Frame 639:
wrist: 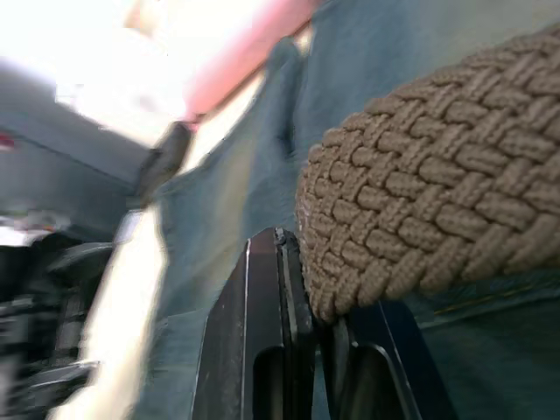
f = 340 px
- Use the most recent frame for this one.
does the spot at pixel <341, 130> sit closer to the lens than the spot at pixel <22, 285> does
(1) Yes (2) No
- (1) Yes
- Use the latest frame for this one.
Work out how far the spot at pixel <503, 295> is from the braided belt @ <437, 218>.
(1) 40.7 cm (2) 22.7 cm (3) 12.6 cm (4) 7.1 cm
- (4) 7.1 cm
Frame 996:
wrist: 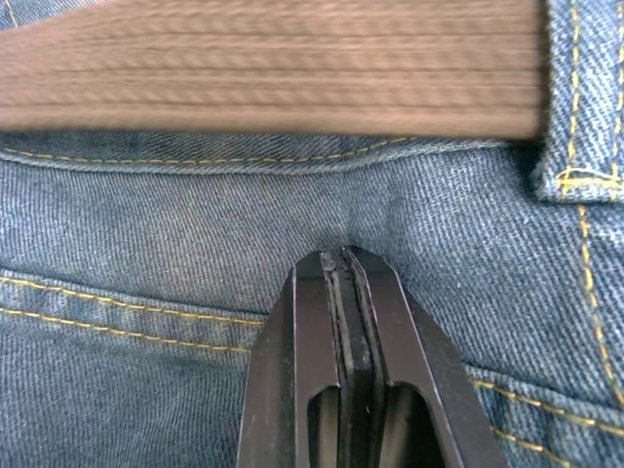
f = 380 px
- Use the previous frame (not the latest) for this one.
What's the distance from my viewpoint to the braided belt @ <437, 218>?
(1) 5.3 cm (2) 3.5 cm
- (1) 5.3 cm
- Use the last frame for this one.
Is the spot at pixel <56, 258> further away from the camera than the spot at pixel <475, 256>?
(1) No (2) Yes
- (2) Yes
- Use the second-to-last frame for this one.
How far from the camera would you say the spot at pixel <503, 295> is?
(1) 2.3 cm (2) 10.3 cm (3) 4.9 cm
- (2) 10.3 cm
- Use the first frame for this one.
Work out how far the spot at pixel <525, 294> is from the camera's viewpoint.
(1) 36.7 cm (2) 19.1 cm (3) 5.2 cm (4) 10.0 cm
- (4) 10.0 cm
